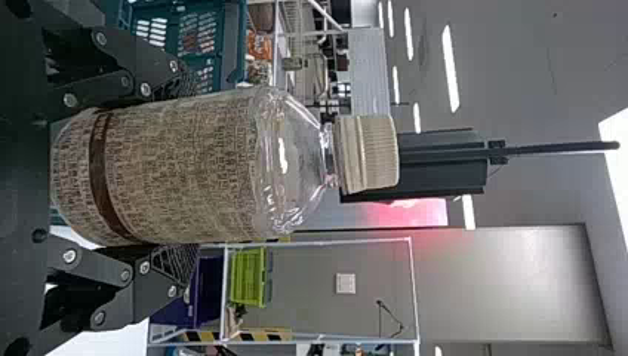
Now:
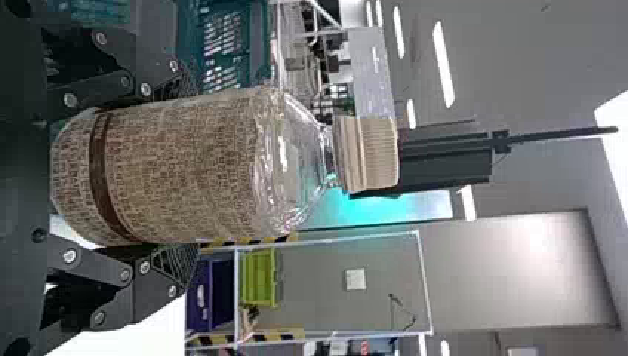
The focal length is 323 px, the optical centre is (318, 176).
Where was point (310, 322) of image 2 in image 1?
[298, 324]
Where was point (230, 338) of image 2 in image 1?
[216, 336]
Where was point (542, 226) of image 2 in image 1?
[540, 238]
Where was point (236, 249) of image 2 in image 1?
[226, 247]
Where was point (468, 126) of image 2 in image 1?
[467, 135]
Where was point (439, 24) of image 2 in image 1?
[448, 27]
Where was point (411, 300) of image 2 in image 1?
[399, 307]
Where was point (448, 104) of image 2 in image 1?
[453, 109]
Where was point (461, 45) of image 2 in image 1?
[469, 50]
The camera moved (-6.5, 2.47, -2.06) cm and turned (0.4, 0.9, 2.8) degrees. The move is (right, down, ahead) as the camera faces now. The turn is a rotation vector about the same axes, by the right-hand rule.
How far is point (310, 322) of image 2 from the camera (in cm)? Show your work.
In image 1: (298, 324)
Lens distortion: small
Without the rotation = (298, 324) rotated by (-0.4, -0.9, -2.8) degrees = (300, 328)
Disparity in x = 300 - 310 = -10 px
Pixels from centre = 300 - 318 = -18 px
Depth = (focal length * move right - pixels from centre * move ahead) / disparity = (323 * (-6.5) - (-18) * (-2.06)) / (-10) = (-2099.5 - 37.08) / (-10) = -2136.58 / (-10) = 213.7 cm
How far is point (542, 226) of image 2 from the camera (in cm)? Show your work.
In image 1: (540, 238)
Lens distortion: small
Without the rotation = (540, 238) rotated by (-0.4, -0.9, -2.8) degrees = (536, 229)
Disparity in x = 536 - 542 = -6 px, too small to triangulate
Estimated depth ≈ 208.5 cm
